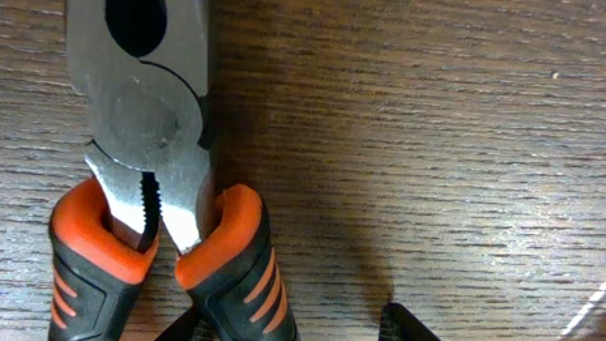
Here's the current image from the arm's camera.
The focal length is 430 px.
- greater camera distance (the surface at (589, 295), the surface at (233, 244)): the surface at (589, 295)
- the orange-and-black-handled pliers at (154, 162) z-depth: 6.3 cm
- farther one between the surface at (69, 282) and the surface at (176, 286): the surface at (176, 286)
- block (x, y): not visible
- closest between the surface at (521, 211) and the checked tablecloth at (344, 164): can't see any checked tablecloth
